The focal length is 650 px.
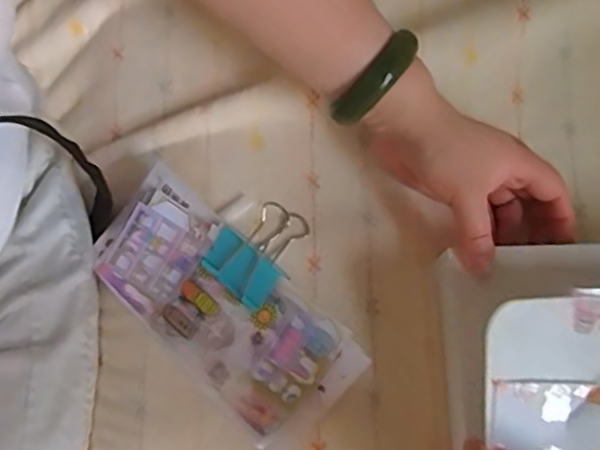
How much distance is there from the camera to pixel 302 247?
1.485 feet

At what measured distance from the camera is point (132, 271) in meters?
0.450

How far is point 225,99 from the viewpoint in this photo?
474mm

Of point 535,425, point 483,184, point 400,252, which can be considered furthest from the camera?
point 400,252

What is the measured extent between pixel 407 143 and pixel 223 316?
164 millimetres

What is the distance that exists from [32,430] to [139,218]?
0.493 feet

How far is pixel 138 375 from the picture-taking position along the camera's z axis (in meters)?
0.433

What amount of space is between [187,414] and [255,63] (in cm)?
25.3

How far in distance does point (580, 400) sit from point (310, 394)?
0.525 feet

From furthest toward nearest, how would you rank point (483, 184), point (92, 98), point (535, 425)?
1. point (92, 98)
2. point (483, 184)
3. point (535, 425)

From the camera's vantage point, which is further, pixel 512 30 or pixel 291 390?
pixel 512 30

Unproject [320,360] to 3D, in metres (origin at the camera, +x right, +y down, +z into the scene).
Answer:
(0.013, 0.086, 0.413)

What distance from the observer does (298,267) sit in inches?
17.64

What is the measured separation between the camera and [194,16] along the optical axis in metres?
0.491

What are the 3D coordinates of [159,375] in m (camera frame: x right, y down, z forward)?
(-0.093, 0.099, 0.429)

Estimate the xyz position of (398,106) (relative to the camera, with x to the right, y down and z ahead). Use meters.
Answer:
(0.062, -0.074, 0.408)

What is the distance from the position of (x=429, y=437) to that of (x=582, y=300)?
12.9 centimetres

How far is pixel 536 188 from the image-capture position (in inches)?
16.93

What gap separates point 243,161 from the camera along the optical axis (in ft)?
1.544

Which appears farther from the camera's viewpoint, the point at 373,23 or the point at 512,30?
the point at 512,30

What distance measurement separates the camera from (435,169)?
0.409 m

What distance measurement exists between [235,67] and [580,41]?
0.260 metres
